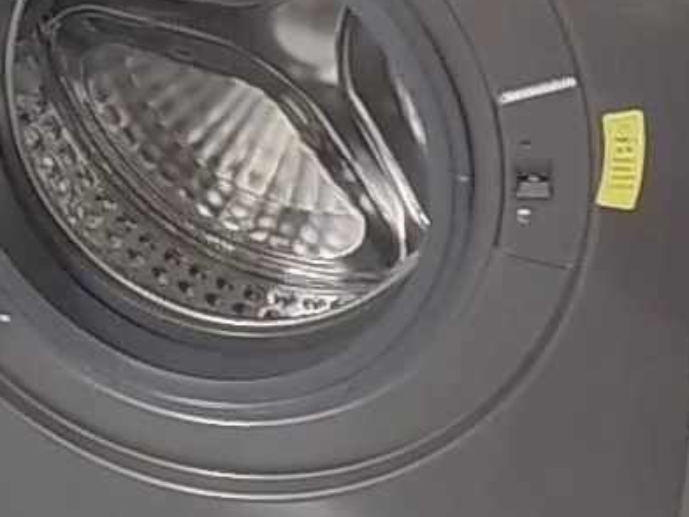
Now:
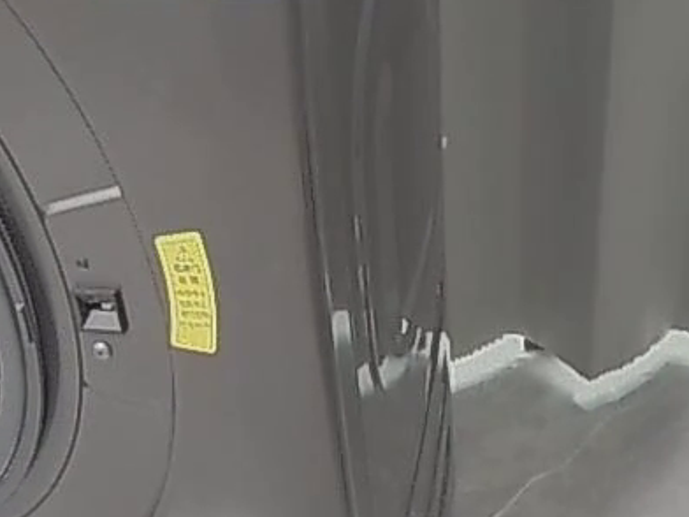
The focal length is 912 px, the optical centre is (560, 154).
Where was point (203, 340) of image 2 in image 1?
[625, 199]
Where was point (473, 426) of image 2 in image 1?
hidden
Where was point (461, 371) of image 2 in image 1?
hidden
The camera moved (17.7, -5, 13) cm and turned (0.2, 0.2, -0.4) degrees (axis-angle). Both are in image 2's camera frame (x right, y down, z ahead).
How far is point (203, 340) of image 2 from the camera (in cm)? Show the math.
Match in image 1: (625, 199)
Lens distortion: too large to triangulate
Estimated depth ≈ 35.2 cm
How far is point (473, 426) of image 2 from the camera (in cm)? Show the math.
Match in image 1: hidden, so can't triangulate
Estimated depth ≈ 99.3 cm
